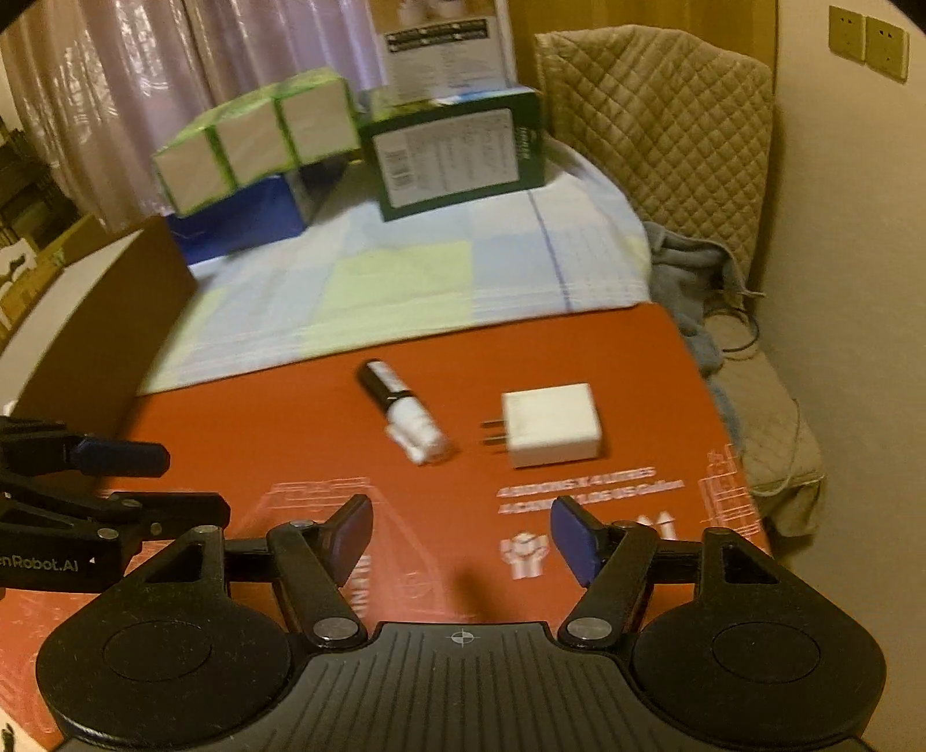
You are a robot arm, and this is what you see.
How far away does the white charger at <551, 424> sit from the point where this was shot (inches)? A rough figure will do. 9
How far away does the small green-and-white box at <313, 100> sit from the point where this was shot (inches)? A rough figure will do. 15
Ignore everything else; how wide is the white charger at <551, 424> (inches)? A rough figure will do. 2
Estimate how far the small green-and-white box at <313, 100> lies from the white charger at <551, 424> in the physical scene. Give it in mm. 438
